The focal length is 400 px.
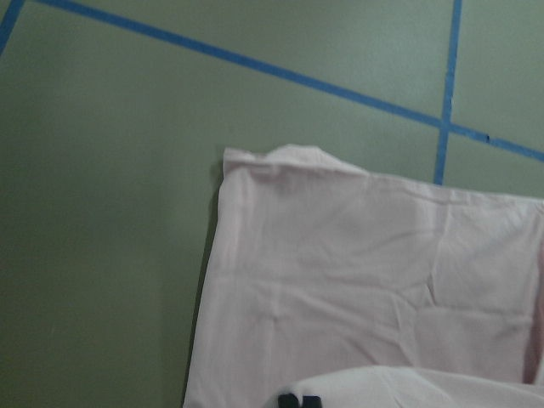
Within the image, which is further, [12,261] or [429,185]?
[429,185]

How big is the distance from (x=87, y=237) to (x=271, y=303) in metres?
0.155

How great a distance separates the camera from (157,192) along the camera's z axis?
32.5cm

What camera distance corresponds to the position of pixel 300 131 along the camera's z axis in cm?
35.7

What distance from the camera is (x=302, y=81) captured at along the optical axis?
1.204 ft

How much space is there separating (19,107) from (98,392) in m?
0.231

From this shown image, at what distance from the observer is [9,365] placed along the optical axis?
28.3 centimetres

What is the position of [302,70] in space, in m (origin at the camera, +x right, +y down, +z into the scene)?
(0.028, -0.126, 0.369)

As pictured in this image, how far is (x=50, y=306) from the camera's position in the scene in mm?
296

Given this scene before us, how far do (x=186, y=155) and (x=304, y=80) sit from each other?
131mm

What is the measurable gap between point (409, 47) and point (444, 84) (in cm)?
5.1

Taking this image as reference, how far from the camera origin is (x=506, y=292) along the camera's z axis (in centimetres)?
36.5

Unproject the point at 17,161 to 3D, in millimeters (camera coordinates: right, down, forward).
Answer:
(-200, -36, 310)

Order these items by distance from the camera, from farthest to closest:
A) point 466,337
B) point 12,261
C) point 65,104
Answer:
point 466,337 > point 65,104 > point 12,261

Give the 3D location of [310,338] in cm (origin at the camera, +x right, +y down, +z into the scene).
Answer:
(3.1, 10.8, 32.4)

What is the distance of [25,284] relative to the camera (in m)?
0.295

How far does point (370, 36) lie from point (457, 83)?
0.101 m

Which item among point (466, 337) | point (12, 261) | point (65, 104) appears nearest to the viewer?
point (12, 261)

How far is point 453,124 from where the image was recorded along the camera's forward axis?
38.9cm

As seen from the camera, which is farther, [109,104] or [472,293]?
[472,293]

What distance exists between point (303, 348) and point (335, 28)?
0.298 meters

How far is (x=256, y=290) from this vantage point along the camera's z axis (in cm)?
32.4

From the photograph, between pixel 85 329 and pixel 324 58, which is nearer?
pixel 85 329
